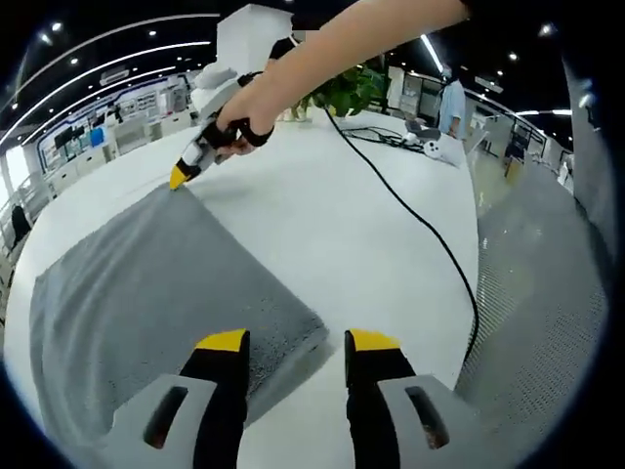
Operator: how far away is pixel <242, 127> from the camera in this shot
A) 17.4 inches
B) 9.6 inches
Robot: B
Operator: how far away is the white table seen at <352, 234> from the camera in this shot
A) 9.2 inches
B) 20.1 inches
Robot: A
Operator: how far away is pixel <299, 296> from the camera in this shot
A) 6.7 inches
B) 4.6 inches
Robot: A
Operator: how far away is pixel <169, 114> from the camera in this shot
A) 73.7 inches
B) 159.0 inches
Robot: A
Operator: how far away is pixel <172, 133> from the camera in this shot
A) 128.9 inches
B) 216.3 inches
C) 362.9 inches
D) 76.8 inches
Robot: D
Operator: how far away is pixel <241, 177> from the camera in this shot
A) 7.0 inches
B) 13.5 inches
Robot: B
